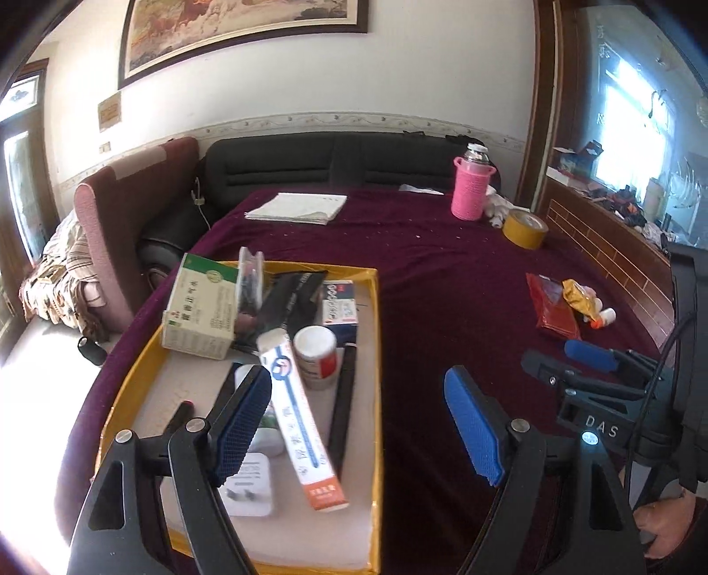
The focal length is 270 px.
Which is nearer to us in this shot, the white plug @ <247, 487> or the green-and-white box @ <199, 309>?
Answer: The white plug.
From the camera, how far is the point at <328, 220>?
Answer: 52.4 centimetres.
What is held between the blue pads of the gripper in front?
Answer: Nothing
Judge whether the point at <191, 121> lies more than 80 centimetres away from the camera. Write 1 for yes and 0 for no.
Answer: 1
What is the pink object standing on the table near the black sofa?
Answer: It is a bottle in a pink holder or sleeve.
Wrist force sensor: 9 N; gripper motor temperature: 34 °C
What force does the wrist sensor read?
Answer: The wrist force sensor reads 9 N.
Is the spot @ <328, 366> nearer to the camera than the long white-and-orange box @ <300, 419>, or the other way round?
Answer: The long white-and-orange box.
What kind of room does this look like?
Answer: A living room
